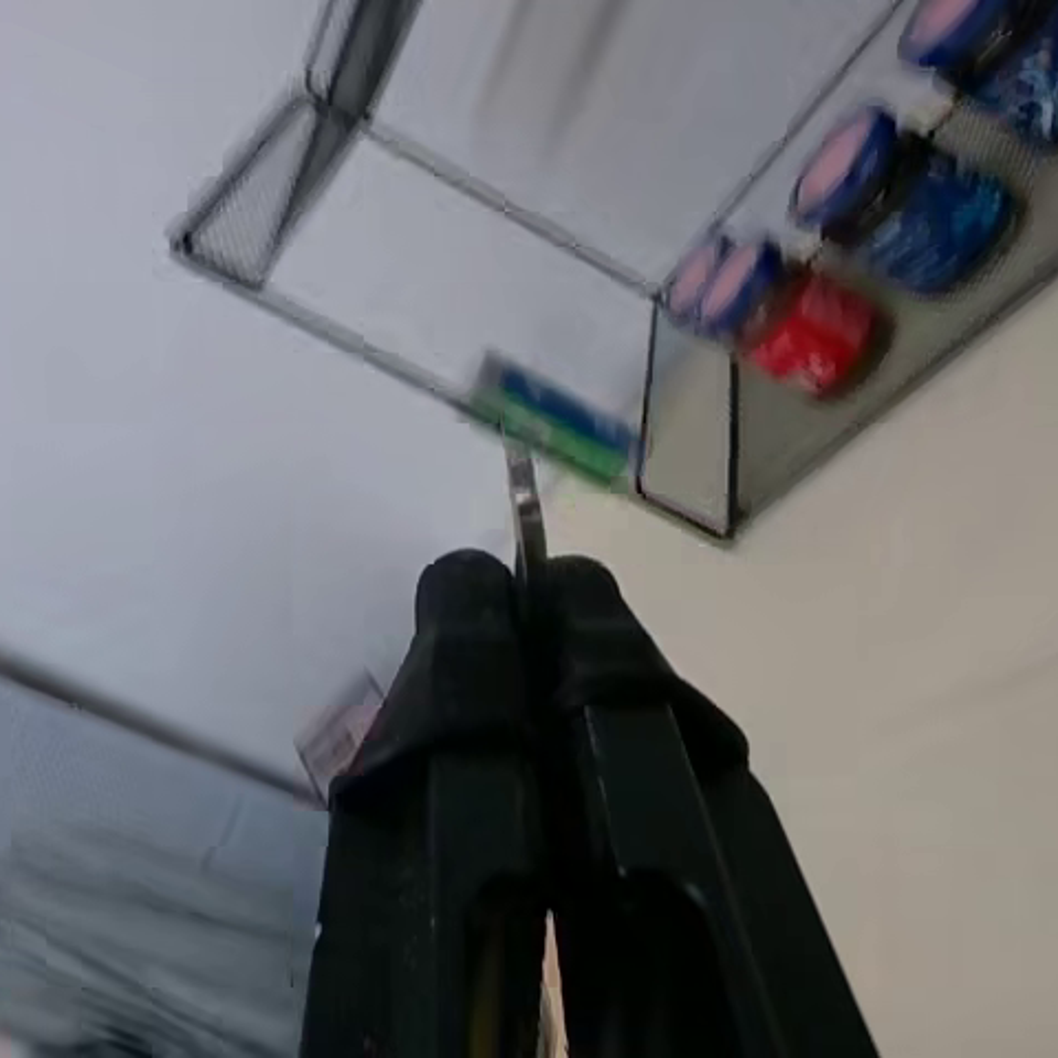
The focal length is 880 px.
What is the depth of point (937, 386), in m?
0.378
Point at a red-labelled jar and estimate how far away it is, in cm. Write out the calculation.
Location: (803, 329)
Edge pixels: (714, 275), (864, 364)
Apparent span = sqrt((864 - 714)**2 + (364 - 275)**2) = 174 px
Physical span ~ 8.5 cm
Distance from the camera = focal length * physical span / apparent span = 880 * 8.5 / 174 = 43.0 cm
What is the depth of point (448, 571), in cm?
9.4
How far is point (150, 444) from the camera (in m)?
0.905
